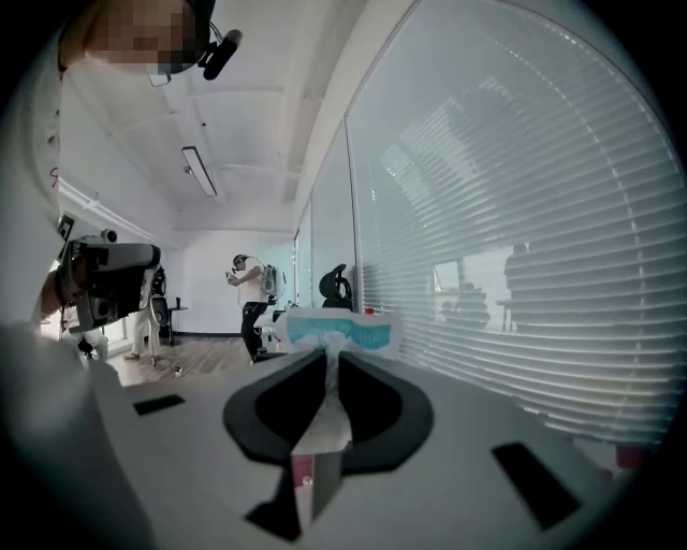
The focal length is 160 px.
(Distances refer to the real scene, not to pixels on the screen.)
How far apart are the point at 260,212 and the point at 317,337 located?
4.403 m

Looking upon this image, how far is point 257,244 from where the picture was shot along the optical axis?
11.966 ft

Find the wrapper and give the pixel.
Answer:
(331, 329)

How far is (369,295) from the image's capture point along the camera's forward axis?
2.539 ft

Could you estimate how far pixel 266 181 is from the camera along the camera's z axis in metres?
3.123

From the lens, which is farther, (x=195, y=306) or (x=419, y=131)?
(x=195, y=306)

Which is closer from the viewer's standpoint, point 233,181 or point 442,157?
point 442,157

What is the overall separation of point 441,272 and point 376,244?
1.171ft

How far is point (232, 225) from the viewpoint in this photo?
11.442ft

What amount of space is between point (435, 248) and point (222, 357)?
310.9 cm

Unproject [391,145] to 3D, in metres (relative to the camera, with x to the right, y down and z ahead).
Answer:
(0.238, -0.558, 0.578)

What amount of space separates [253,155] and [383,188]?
2.920 meters

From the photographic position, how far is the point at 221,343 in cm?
282.3

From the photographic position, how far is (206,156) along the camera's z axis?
79.37 inches

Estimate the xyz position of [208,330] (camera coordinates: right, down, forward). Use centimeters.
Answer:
(-293.8, 130.3, 305.3)

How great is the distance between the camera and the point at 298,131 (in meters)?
2.017

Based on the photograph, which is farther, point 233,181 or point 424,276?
point 233,181

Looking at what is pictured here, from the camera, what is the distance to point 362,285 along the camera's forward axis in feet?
2.744
